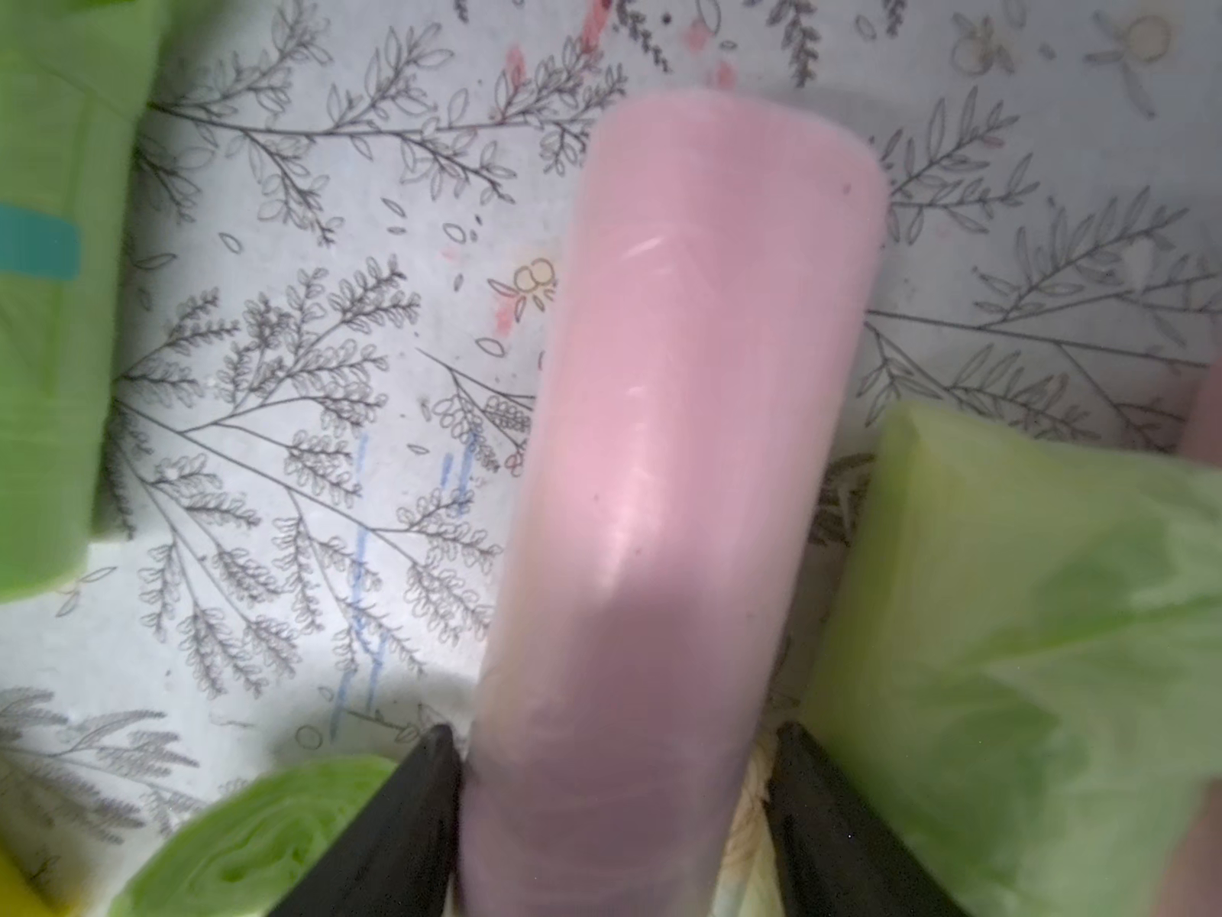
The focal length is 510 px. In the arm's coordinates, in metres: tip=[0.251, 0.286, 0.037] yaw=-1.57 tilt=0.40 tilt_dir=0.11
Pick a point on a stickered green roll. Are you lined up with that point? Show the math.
Stickered green roll: pixel (223, 870)
Where the gripper would land: (624, 682)
Offset right in the image ≈ -0.073 m
Offset up in the image ≈ -0.020 m
Image right, in the arm's axes = (cos(yaw), sin(yaw)) = (cos(-1.57), sin(-1.57)) = (0.001, -1.000)
Image up, in the arm's axes = (-sin(yaw), cos(yaw)) = (1.000, 0.001)
Move = offset right × image right + offset up × image up = -0.073 × (0.001, -1.000) + (-0.020) × (1.000, 0.001) = (-0.020, 0.073) m
Target = tip + move = (0.251, 0.286) + (-0.020, 0.073) = (0.231, 0.359) m
Length of the move = √((-0.020)² + 0.073²) = 0.076 m
Lined up (within 0.02 m)? 0.076 ≥ 0.02, so no
